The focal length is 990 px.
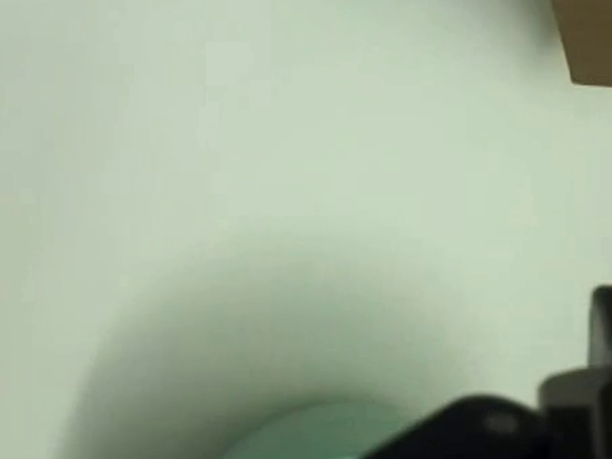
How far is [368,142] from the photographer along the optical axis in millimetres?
383

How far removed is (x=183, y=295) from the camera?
0.40 metres

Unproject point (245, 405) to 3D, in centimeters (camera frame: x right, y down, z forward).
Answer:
(-2.4, 7.4, 42.6)

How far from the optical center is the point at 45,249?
0.38 metres

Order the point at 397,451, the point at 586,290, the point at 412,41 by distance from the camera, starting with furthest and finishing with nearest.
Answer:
the point at 586,290 → the point at 412,41 → the point at 397,451

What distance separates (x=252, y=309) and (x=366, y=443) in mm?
75

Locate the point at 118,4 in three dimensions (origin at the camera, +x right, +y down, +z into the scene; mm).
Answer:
(-62, -76, 347)

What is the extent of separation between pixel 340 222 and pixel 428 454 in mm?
285

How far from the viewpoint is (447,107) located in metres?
0.38

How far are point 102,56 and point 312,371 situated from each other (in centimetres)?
15.6

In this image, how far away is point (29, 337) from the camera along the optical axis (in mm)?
396

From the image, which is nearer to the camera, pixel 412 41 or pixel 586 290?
pixel 412 41

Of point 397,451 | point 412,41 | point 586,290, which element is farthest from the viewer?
point 586,290

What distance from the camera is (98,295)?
0.39m

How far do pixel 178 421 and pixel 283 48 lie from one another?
6.45 inches

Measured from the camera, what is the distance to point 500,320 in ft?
1.41

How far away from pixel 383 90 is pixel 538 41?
0.06 m

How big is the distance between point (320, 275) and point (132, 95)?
0.10 m

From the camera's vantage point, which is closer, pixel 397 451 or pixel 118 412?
pixel 397 451

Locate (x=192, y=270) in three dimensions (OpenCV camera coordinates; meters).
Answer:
(-0.043, 0.016, 0.396)

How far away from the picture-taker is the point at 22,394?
407 mm

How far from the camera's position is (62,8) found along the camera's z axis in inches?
13.58
